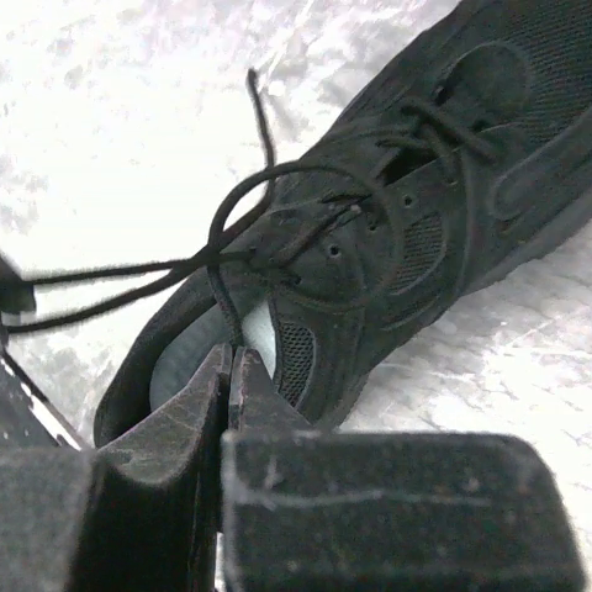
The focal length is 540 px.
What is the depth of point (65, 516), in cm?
3.1
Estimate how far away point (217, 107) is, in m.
0.305
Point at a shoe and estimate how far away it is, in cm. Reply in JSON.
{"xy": [476, 154], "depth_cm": 17.6}
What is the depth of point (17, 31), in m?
0.378
